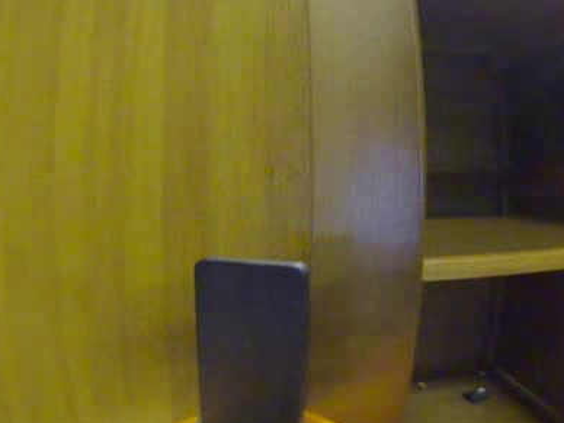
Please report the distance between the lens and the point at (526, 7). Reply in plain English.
From where the picture was taken, the point at (526, 7) is about 34.2 cm away.
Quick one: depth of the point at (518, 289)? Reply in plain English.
The camera is separated from the point at (518, 289) by 59.4 cm.
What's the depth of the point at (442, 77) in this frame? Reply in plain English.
The point at (442, 77) sits 59.7 cm from the camera.
